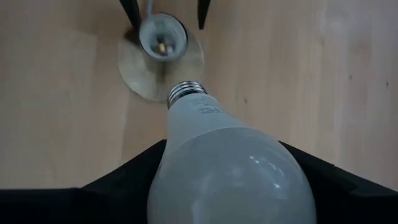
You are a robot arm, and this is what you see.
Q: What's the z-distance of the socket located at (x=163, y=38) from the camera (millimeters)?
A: 205 mm
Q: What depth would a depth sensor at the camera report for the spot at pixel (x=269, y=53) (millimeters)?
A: 276 mm
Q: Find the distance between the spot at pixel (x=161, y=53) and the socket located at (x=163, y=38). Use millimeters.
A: 15 mm
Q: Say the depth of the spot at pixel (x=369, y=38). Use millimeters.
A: 312 mm
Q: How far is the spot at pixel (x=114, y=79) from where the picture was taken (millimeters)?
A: 233 mm
